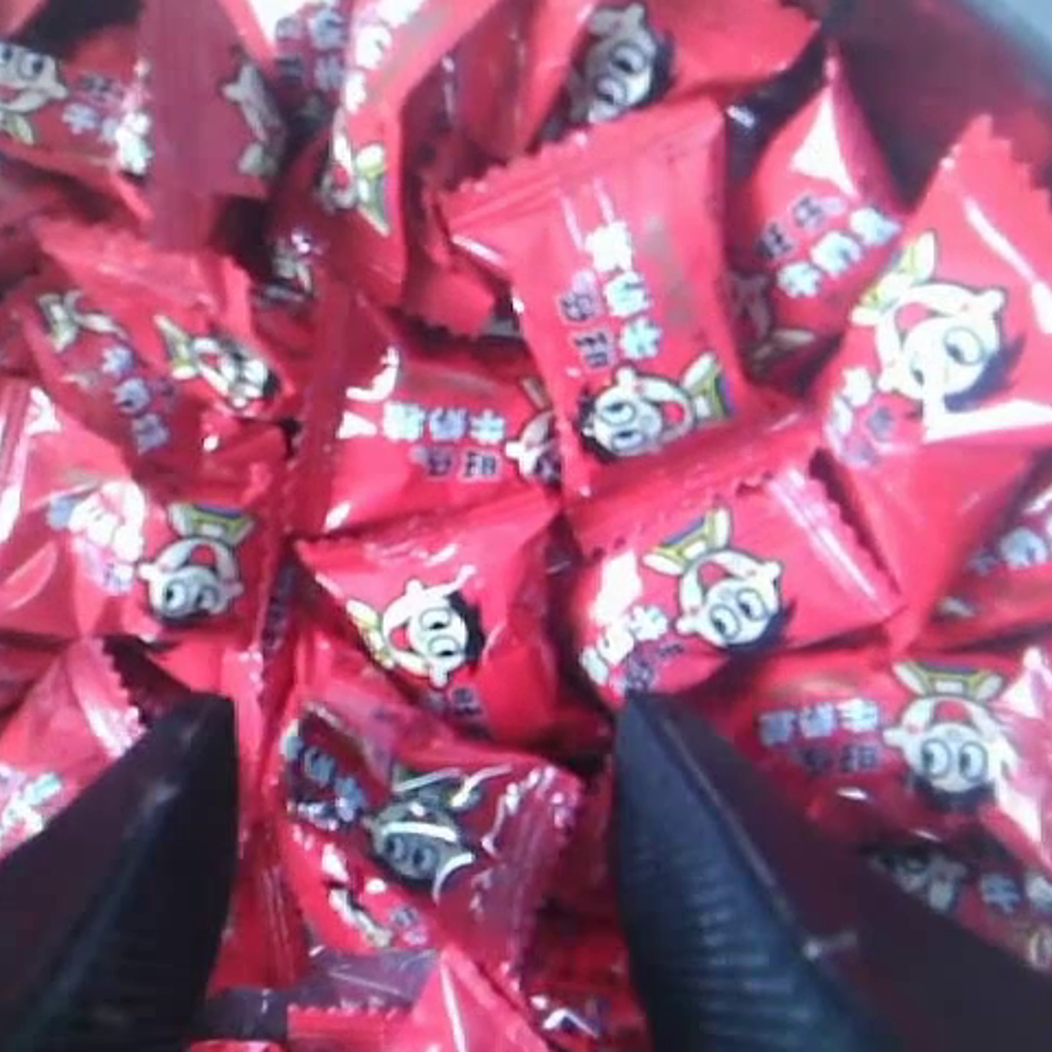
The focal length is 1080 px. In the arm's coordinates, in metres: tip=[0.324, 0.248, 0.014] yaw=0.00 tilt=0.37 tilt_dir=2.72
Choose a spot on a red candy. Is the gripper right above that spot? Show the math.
Red candy: at (623, 316)
Going straight down, the gripper lands at: (436, 755)
Error right in the picture ≈ 0.018 m
Error up in the picture ≈ 0.050 m
Picture right, in the arm's axes = (cos(yaw), sin(yaw)) = (cos(0.00), sin(0.00)) = (1.000, 0.000)
Picture up, in the arm's axes = (-sin(yaw), cos(yaw)) = (0.000, 1.000)
Move = error right · picture right + error up · picture up = 0.018 · (1.000, 0.000) + 0.050 · (0.000, 1.000) = (0.018, 0.050) m
Target = tip + move = (0.324, 0.248) + (0.018, 0.050) = (0.342, 0.298) m
Length of the move = √(0.018² + 0.050²) = 0.053 m
Lined up (within 0.02 m)? 0.053 ≥ 0.02, so no
